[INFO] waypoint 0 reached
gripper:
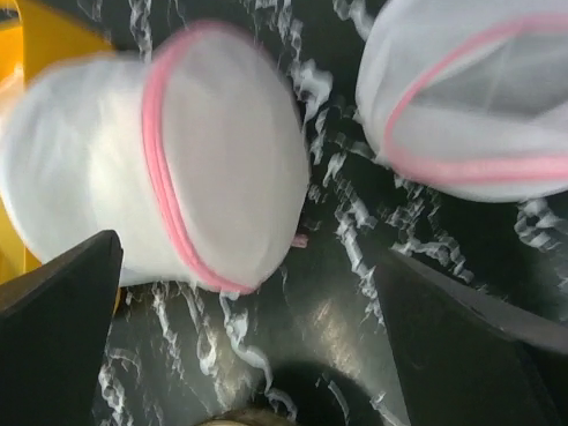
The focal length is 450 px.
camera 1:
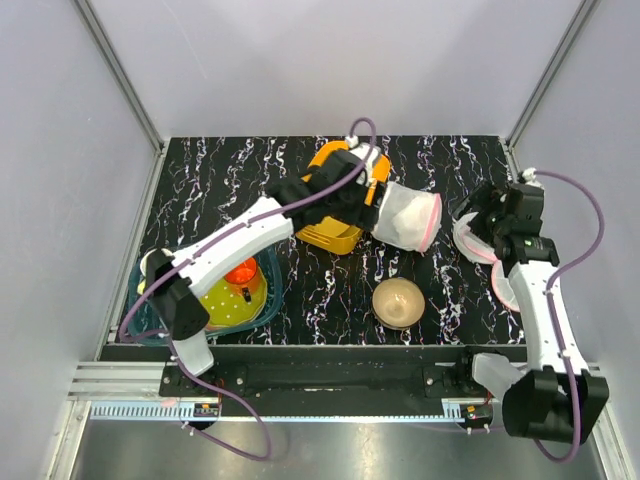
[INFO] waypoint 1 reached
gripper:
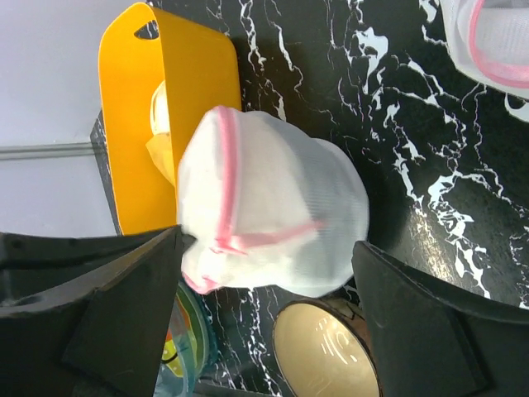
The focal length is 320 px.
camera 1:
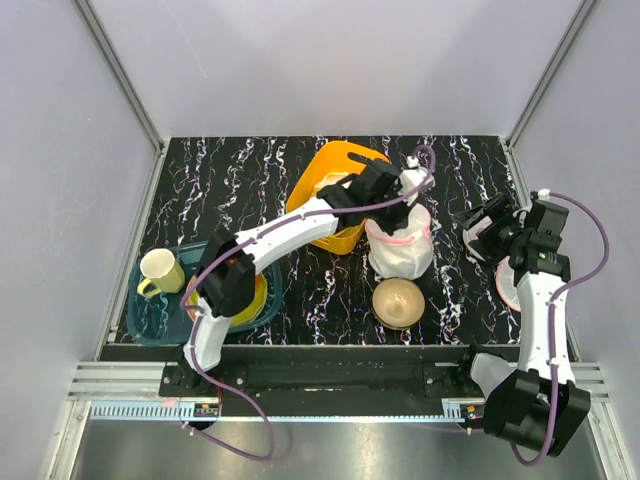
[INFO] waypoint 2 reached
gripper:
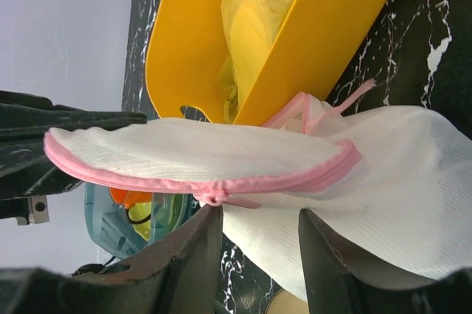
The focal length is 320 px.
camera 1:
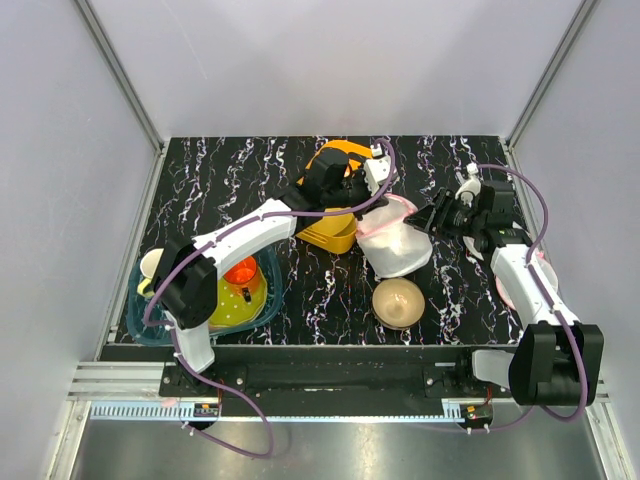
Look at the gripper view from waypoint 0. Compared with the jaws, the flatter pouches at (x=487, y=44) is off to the right.
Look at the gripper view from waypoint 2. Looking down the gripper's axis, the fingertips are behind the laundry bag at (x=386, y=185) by 30mm.
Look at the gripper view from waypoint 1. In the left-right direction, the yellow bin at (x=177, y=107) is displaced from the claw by 95mm to the left.
